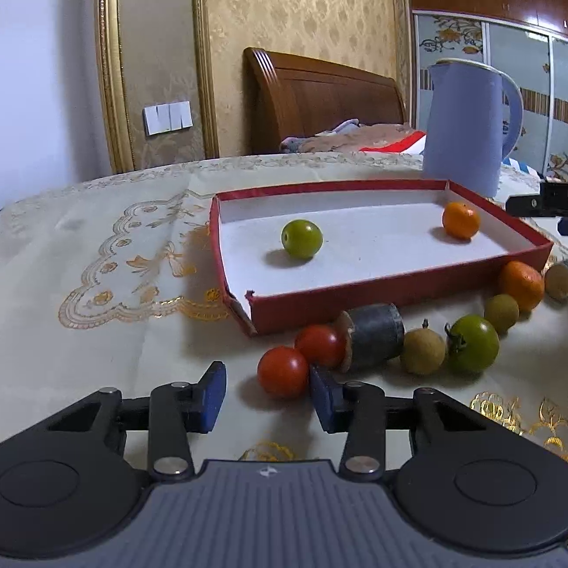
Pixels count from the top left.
As a diptych made by cutting this image in two, which panel shows the green tomato seen at column 472, row 338, right or left? Answer in JSON.
Answer:
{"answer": "right"}
Would `dist(the green tomato seen at column 472, row 338) > dist(the green fruit seen at column 300, row 237)` evaluate to true, with dist measured from the camera? Answer in JSON.
Answer:
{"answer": "no"}
To lose sight of the orange seen at column 519, row 281 as quickly as possible by panning, which way should the camera go, right or left? Answer in JSON.
Answer:
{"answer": "left"}
After turning the picture upside down, would the green fruit seen at column 300, row 237 end up nearer the bottom edge than the green tomato seen at column 472, row 338? Answer in JSON.
Answer:
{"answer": "yes"}
